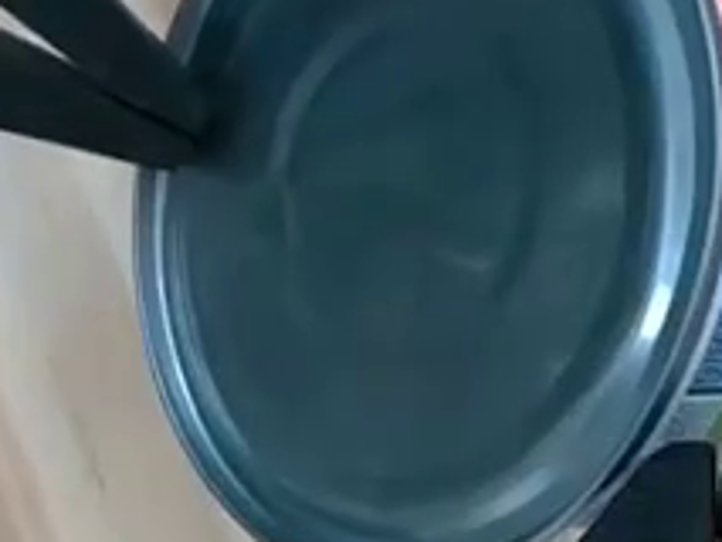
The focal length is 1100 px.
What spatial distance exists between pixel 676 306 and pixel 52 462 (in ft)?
0.53

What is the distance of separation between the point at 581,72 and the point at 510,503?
0.135 feet

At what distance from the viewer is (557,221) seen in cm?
10.3

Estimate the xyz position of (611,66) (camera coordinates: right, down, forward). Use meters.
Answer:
(0.023, -0.019, 0.100)

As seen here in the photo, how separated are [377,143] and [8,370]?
0.473 feet

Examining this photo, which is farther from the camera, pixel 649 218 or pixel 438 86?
pixel 438 86

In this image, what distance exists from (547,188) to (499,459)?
0.03 meters

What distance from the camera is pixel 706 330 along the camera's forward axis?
0.305 ft

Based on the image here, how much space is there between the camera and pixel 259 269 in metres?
0.13

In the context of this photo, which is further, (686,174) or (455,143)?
(455,143)

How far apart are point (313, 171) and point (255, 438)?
31mm

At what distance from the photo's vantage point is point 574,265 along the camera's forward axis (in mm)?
101

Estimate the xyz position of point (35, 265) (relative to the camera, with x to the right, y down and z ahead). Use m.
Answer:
(-0.062, -0.001, 0.238)

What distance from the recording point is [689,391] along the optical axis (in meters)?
0.10

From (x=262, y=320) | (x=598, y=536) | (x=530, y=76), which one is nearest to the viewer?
(x=598, y=536)

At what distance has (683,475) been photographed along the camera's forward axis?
8.9cm

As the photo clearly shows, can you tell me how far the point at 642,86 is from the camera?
0.318 ft

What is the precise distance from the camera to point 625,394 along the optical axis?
9.5 cm

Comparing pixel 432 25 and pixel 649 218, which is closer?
pixel 649 218

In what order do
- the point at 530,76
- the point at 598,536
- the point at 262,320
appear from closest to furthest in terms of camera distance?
the point at 598,536
the point at 530,76
the point at 262,320

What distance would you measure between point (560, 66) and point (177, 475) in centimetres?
12.0

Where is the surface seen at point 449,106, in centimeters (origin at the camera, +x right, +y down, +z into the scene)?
(0.9, -1.7, 11.4)

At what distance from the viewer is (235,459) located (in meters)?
0.13
